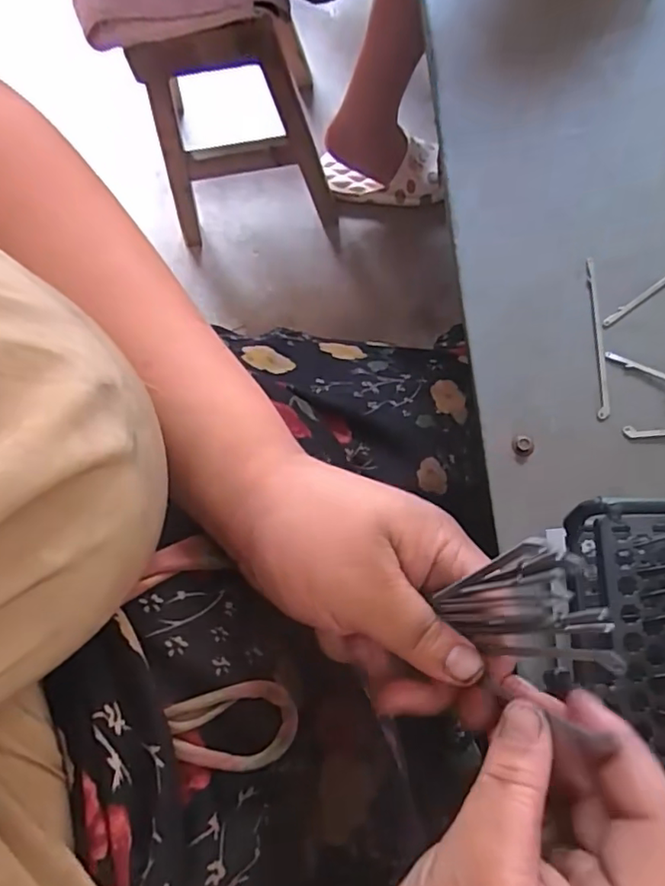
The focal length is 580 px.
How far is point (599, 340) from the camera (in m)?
0.369
